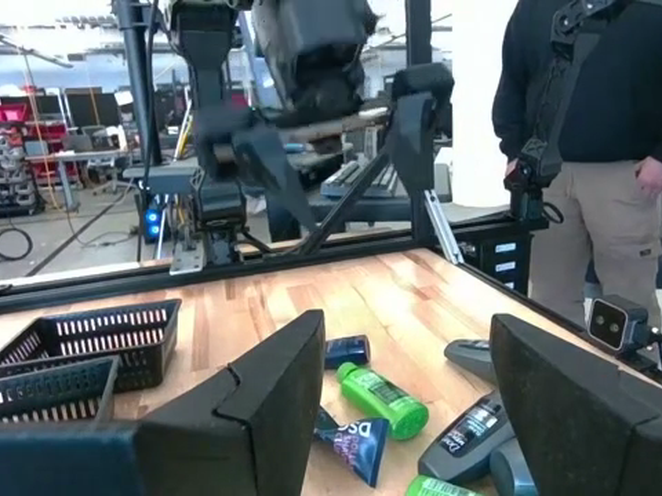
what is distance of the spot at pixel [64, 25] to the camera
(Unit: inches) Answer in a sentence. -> The spot at pixel [64, 25] has a depth from the camera of 146.6 inches.
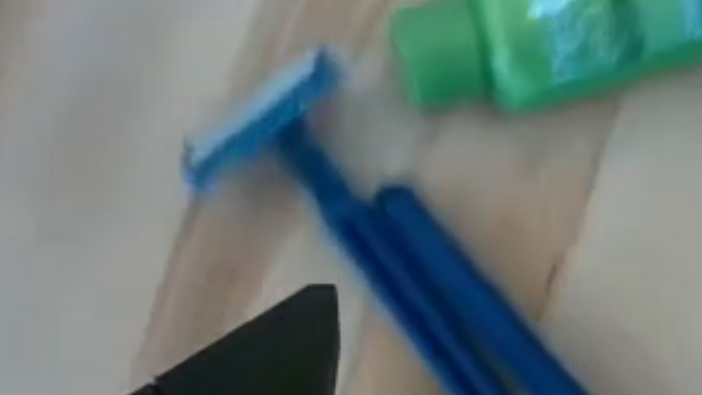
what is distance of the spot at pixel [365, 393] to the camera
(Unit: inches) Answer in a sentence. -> The spot at pixel [365, 393] has a depth from the camera of 7.0 inches.
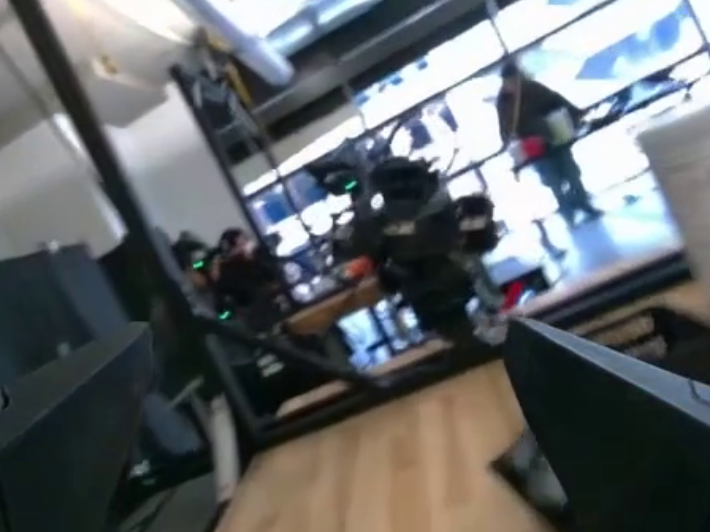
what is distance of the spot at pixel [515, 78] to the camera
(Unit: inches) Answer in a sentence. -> The spot at pixel [515, 78] has a depth from the camera of 156.2 inches.
